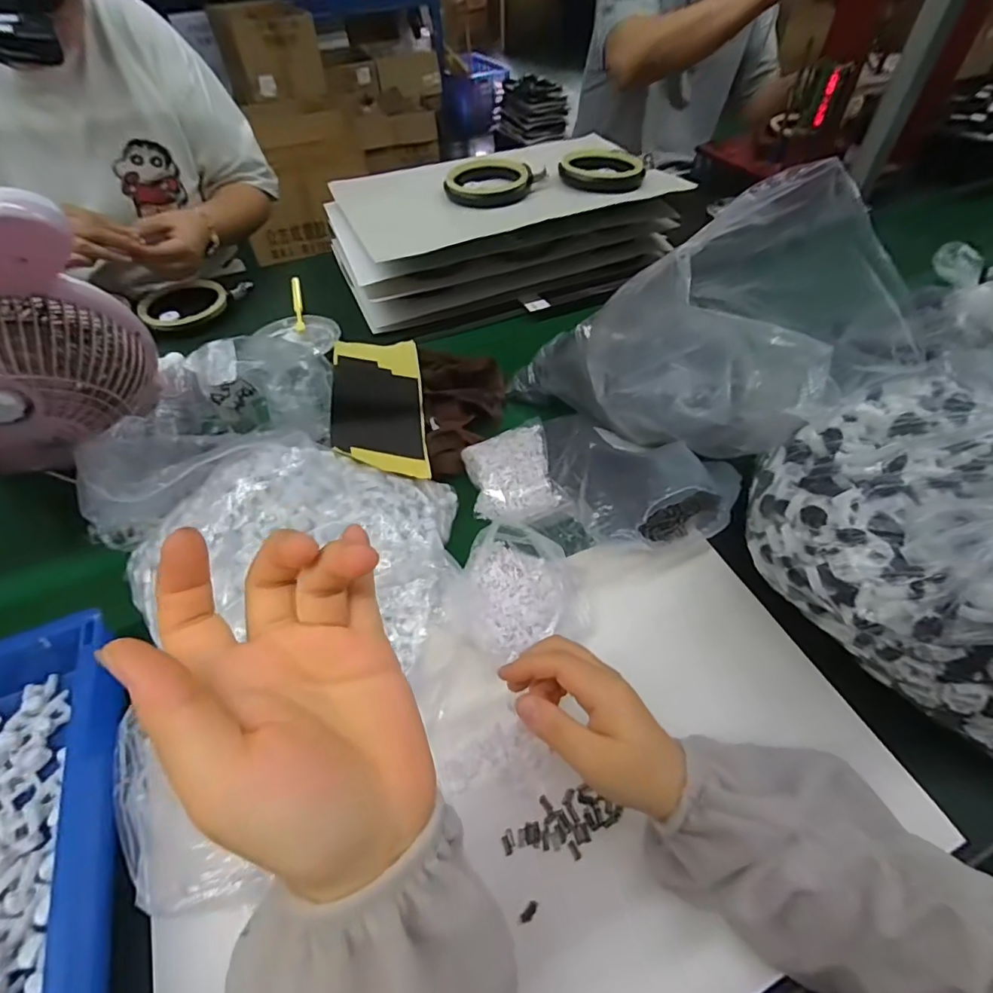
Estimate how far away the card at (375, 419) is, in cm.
54.9
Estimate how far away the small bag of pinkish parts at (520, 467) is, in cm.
52.8
